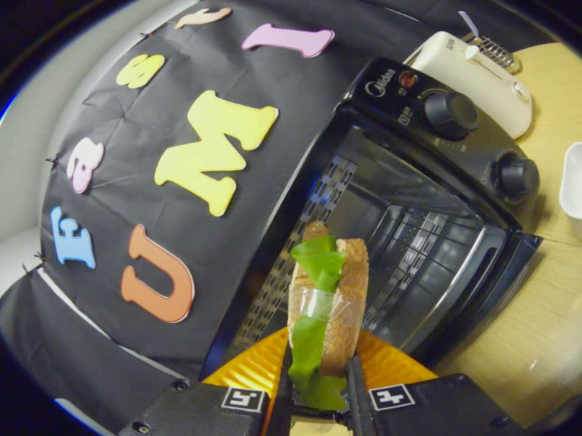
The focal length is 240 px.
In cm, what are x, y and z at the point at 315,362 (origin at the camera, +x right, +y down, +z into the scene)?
(1.0, 7.8, 9.0)

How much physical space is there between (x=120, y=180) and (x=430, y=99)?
2.792 feet

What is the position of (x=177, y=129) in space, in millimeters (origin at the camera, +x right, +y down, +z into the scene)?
(-346, -311, 592)

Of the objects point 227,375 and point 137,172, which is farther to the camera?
point 137,172

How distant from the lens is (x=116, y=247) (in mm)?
638

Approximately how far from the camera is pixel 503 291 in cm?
10.7

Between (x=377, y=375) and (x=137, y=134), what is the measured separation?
34.14 inches

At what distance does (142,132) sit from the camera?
59.9 centimetres

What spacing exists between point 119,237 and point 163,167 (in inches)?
12.46

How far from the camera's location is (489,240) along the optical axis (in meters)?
0.133

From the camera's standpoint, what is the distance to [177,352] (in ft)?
2.142

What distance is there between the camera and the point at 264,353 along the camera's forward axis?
3.85 inches

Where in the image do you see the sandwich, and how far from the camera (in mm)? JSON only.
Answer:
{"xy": [327, 303], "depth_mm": 99}

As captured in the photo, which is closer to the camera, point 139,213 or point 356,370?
point 356,370

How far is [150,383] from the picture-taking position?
52.0 cm

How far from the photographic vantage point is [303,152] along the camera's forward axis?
0.561 m

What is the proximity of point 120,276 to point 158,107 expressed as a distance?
67.5 centimetres

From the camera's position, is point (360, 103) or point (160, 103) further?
point (160, 103)
